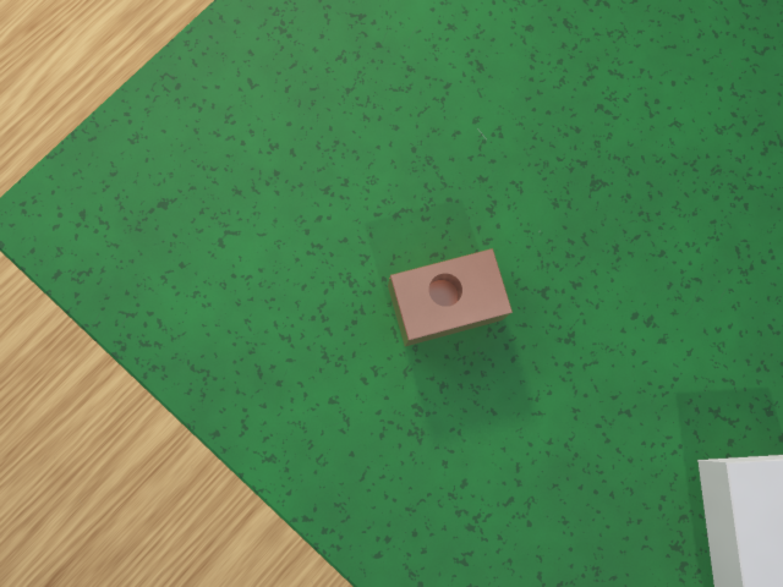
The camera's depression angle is 79 degrees.
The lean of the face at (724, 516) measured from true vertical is 0 degrees.
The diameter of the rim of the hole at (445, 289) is 20mm.
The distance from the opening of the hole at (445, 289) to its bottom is 19mm.
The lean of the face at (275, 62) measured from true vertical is 90 degrees.
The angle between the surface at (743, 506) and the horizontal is 0 degrees.
